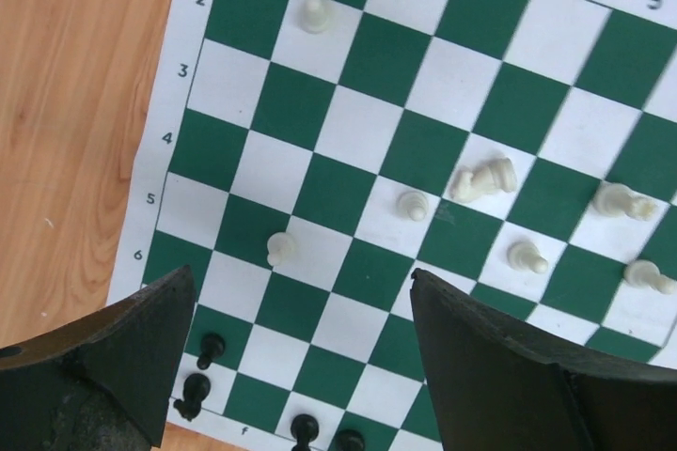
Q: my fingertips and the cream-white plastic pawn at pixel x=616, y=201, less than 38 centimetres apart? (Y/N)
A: Y
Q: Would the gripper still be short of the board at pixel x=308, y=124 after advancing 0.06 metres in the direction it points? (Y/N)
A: Y
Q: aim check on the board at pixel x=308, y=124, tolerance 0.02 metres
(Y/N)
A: Y
